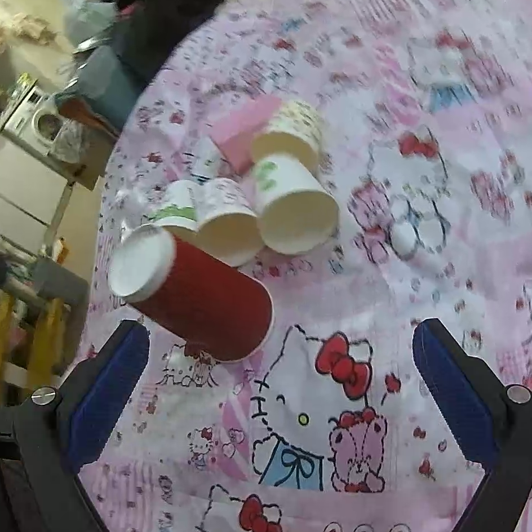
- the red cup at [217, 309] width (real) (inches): 2.5
